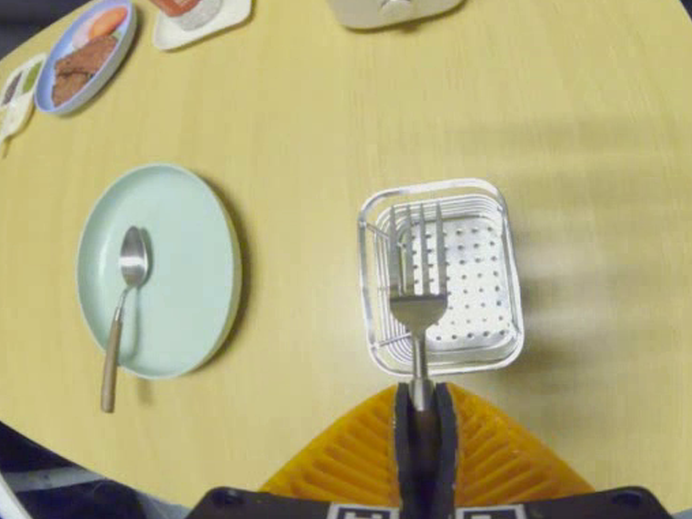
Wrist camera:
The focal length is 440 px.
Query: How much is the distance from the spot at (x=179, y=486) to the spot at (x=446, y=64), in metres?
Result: About 0.520 m.
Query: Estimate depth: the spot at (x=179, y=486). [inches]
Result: About 14.1 in.
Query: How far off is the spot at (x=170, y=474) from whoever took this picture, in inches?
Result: About 14.2 in.
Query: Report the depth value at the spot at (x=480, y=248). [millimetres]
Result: About 287 mm.
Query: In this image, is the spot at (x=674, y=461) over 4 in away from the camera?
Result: Yes.
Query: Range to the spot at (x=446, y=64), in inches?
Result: About 12.7 in.
